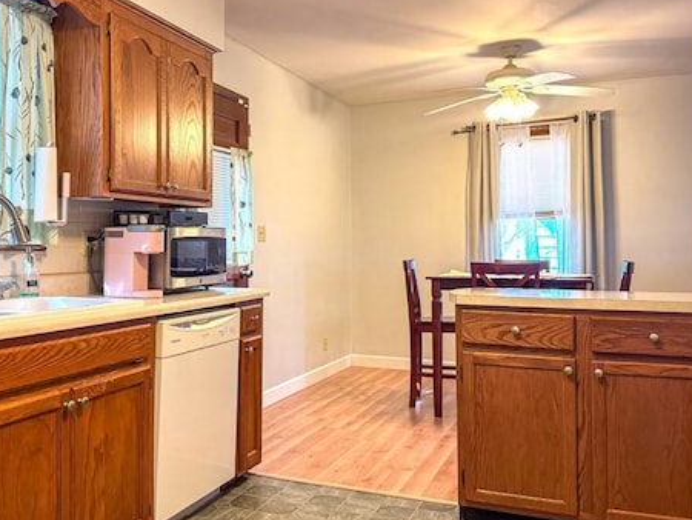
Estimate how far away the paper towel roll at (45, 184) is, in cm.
255.7
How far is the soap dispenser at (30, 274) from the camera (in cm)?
257.4
